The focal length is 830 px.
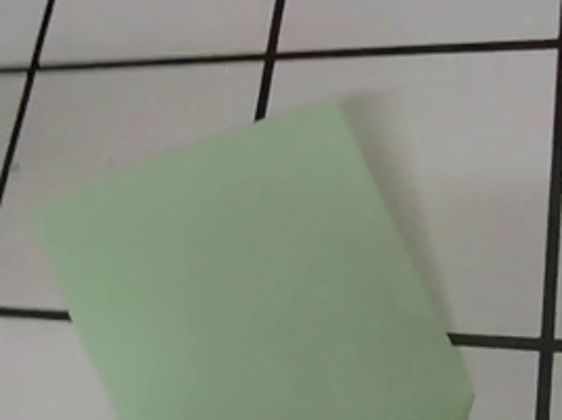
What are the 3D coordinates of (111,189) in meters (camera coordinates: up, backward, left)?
(0.007, -0.300, 0.060)

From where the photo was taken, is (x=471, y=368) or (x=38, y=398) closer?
(x=471, y=368)

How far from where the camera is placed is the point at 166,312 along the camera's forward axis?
0.892ft

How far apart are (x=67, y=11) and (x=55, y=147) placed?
62mm

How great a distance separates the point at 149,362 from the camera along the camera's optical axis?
0.27m

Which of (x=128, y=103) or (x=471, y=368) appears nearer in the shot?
(x=471, y=368)

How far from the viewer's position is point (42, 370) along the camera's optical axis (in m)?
0.28

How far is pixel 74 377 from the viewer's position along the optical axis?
0.27m

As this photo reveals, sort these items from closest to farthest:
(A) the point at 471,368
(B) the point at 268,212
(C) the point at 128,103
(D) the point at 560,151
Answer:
(A) the point at 471,368, (D) the point at 560,151, (B) the point at 268,212, (C) the point at 128,103

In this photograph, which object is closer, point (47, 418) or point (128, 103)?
point (47, 418)

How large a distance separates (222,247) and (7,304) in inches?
3.23

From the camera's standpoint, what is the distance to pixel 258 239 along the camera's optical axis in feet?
0.90

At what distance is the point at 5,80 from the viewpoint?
338 millimetres

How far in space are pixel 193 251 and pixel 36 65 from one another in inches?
4.47

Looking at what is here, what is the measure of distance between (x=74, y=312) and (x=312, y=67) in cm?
11.8

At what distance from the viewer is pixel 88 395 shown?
26.7 cm

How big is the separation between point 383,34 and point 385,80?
18 millimetres

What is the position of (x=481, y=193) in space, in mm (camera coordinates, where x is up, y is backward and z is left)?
(5, -257, -62)

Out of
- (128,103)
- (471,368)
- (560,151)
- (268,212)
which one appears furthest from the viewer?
(128,103)

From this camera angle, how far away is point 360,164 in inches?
10.77

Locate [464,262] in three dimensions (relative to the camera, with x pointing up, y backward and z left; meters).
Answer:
(-0.016, -0.249, -0.056)

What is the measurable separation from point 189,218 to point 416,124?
0.270ft

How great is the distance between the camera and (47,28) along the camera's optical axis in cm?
34.3
